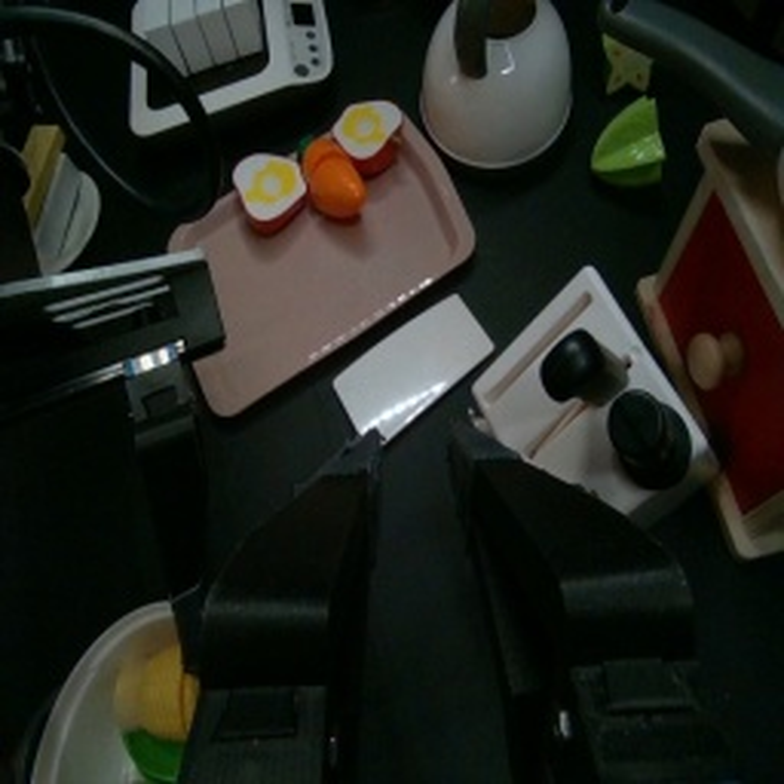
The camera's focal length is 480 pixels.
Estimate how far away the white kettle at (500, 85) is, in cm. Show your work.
Actual span ≈ 11.5 cm
Edge pixels: (424, 85), (571, 85)
Span in pixels = 571 − 424 = 147 px
Depth = focal length × actual span / span in pixels = 480 × 11.5 / 147 = 37.6 cm
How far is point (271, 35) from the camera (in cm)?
42.7
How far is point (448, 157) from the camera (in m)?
0.399
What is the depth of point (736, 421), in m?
0.266
